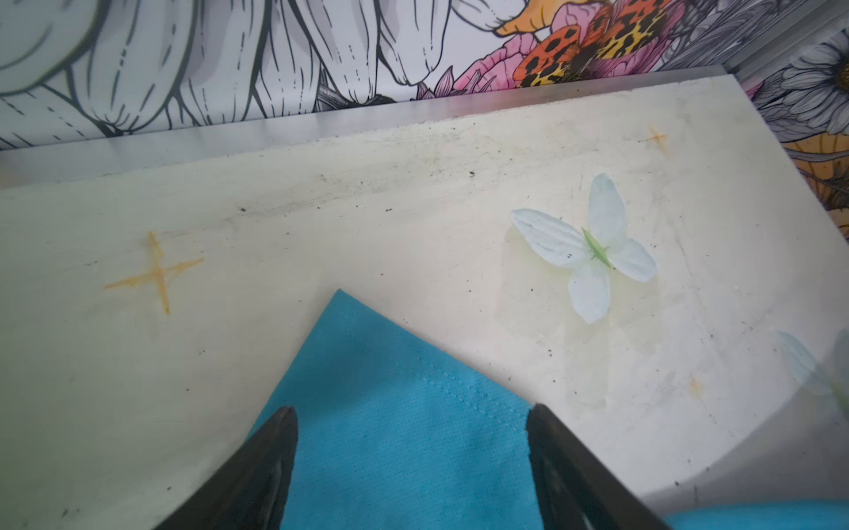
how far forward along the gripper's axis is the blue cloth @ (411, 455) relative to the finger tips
0.021 meters
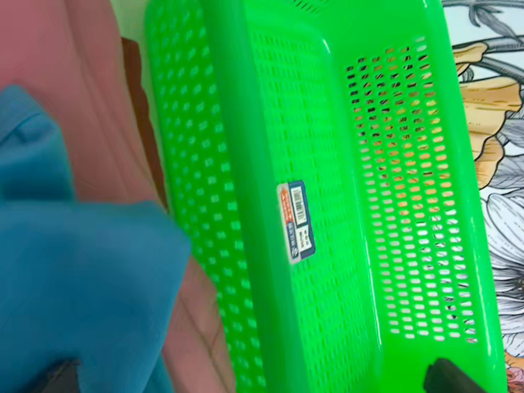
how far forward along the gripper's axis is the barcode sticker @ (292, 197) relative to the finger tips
0.173 meters
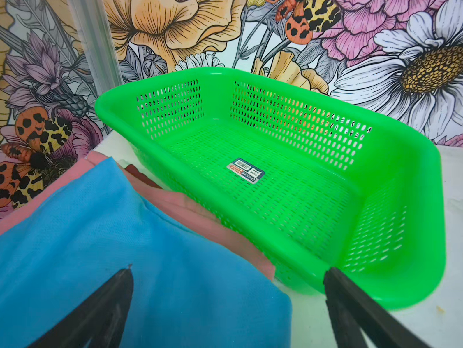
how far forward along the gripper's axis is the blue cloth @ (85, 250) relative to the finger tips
0.028 meters
